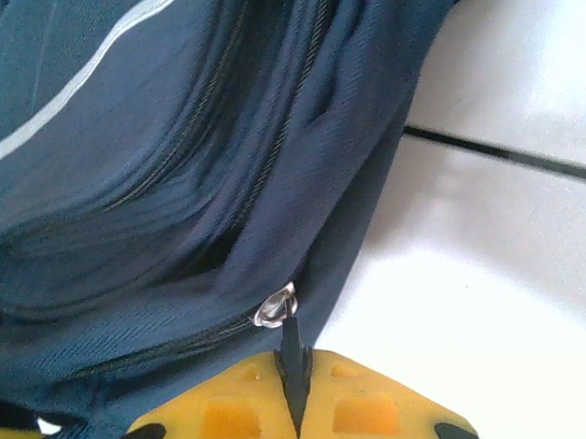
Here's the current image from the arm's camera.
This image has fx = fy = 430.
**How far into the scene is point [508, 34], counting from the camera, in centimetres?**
13.5 centimetres

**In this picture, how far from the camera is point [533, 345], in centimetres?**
12.2 centimetres

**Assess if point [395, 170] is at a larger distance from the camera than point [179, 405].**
yep

